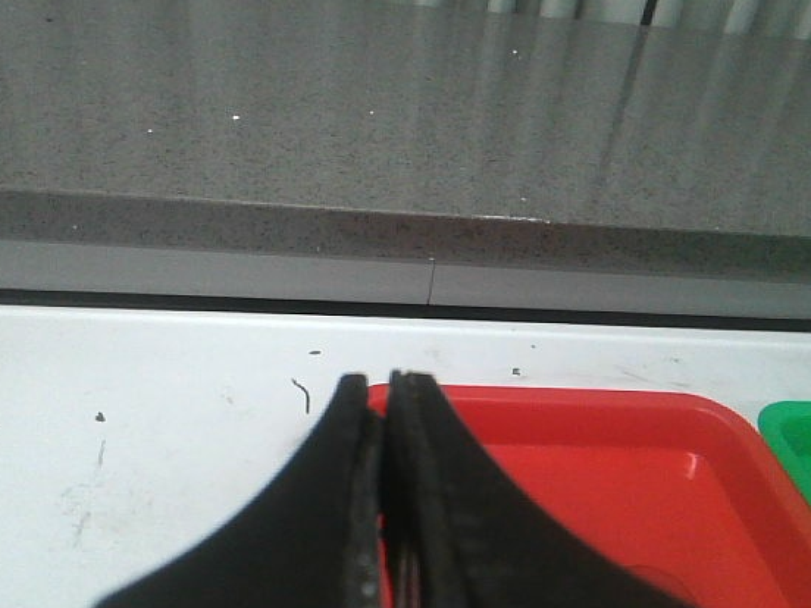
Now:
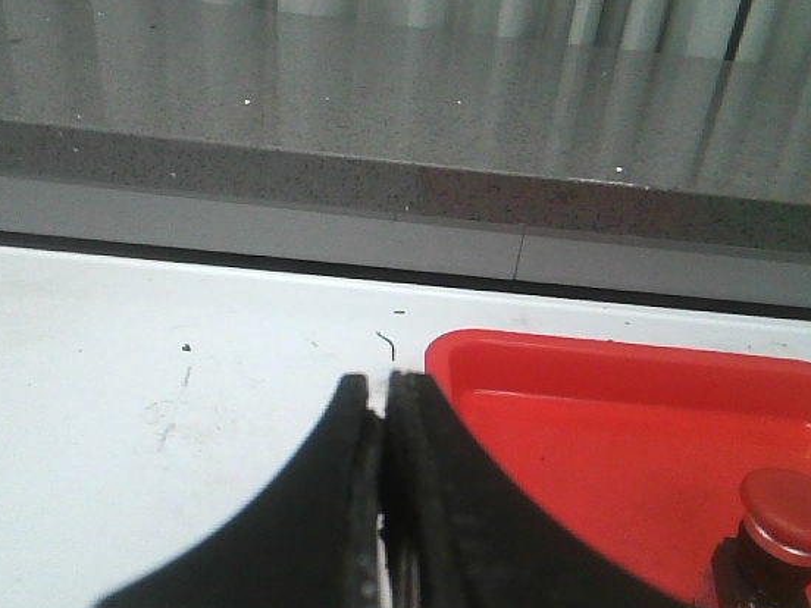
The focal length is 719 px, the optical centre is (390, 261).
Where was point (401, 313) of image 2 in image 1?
[317, 354]
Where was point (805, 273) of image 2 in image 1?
[697, 289]
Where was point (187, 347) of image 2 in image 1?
[100, 416]
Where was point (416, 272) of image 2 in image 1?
[332, 303]
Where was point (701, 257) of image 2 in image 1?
[601, 279]
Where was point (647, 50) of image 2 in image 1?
[565, 17]
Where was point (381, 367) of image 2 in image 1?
[296, 423]
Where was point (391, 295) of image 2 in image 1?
[306, 333]
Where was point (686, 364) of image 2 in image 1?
[580, 408]
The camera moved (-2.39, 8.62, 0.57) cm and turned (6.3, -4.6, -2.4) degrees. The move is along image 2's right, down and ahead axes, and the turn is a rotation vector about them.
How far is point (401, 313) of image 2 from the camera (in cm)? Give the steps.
Match in image 1: (317, 354)
Lens distortion: small
With the camera's turn undone = (317, 354) rotated by (-6.3, 4.6, 2.4) degrees = (369, 433)
Parallax in y = 433 − 313 = 120 px
Pixels from centre = 433 − 261 = 172 px
Depth = (focal length × move down − pixels from centre × move ahead) ÷ parallax = (719 × 8.62 − 172 × 0.57) ÷ 120 = (6197.78 − 98.04) ÷ 120 = 6099.74 ÷ 120 = 50.8 cm
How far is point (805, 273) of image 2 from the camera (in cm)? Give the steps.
Match in image 1: (697, 289)
Lens distortion: small
With the camera's turn undone = (697, 289) rotated by (-6.3, 4.6, 2.4) degrees = (769, 386)
Parallax in y = 386 − 273 = 113 px
Pixels from centre = 386 − 261 = 125 px
Depth = (focal length × move down − pixels from centre × move ahead) ÷ parallax = (719 × 8.62 − 125 × 0.57) ÷ 113 = (6197.78 − 71.25) ÷ 113 = 6126.53 ÷ 113 = 54.2 cm
